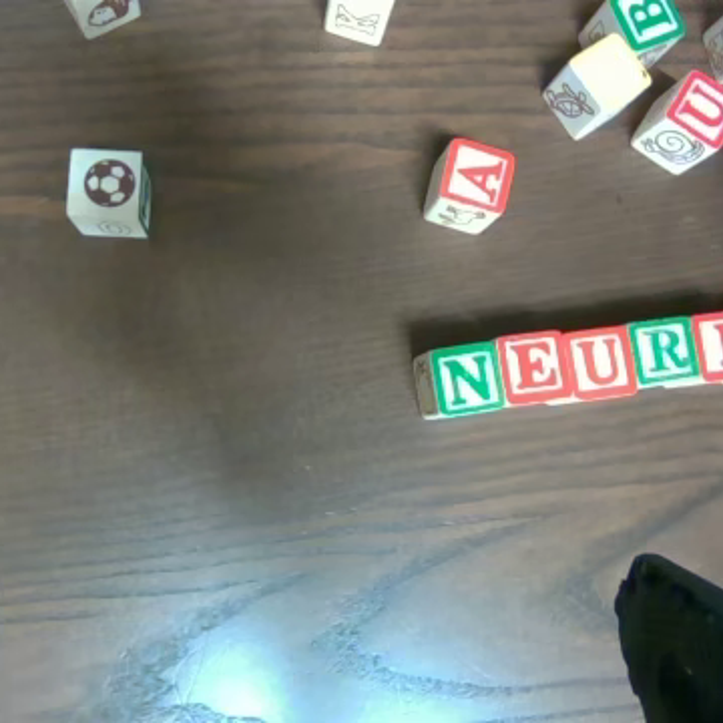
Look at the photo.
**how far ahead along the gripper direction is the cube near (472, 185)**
about 0.22 m

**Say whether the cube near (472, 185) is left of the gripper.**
nope

